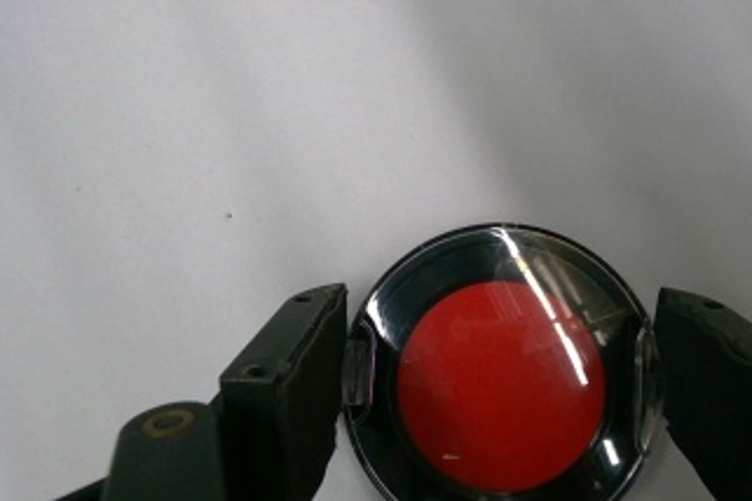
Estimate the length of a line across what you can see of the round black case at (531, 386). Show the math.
Real size: about 4.7 cm
Endpoints: (371, 386), (659, 386)
Size in the image = 659 - 371 = 288 px
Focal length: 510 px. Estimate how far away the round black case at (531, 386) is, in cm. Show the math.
Depth = focal length * real size / size in the image = 510 * 4.7 / 288 = 8.3 cm
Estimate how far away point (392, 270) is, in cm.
8.7
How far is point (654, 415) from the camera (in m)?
0.082
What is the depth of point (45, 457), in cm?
10.7
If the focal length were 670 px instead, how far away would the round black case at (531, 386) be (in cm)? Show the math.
Depth = focal length * real size / size in the image = 670 * 4.7 / 288 = 10.9 cm
